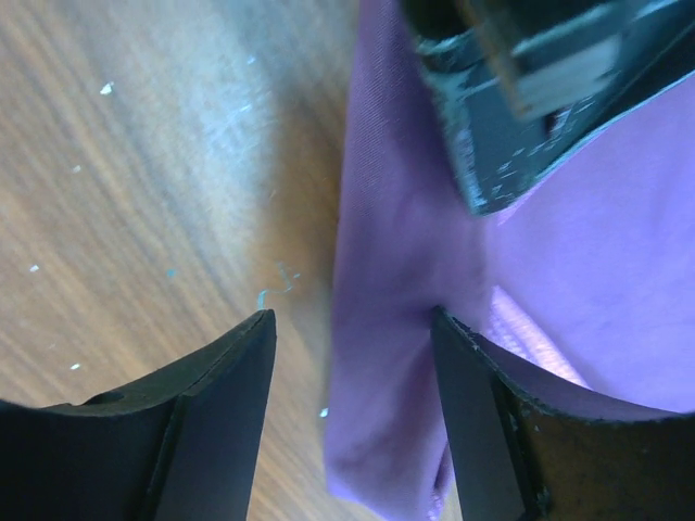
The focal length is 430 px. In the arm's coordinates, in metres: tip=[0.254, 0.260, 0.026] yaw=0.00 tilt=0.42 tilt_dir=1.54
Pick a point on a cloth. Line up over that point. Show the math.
Cloth: pixel (576, 277)
Going straight down, the gripper lands at: (352, 312)
Error right in the picture ≈ 0.084 m
Error up in the picture ≈ 0.009 m
Picture right, in the arm's axes = (cos(yaw), sin(yaw)) = (cos(0.00), sin(0.00)) = (1.000, 0.000)
Picture up, in the arm's axes = (-sin(yaw), cos(yaw)) = (0.000, 1.000)
Move = error right × picture right + error up × picture up = 0.084 × (1.000, 0.000) + 0.009 × (0.000, 1.000) = (0.084, 0.009) m
Goal = tip + move = (0.254, 0.260) + (0.084, 0.009) = (0.338, 0.269) m
Length of the move = √(0.084² + 0.009²) = 0.084 m
Lined up to begin with (within 0.02 m)? 0.084 ≥ 0.02, so no
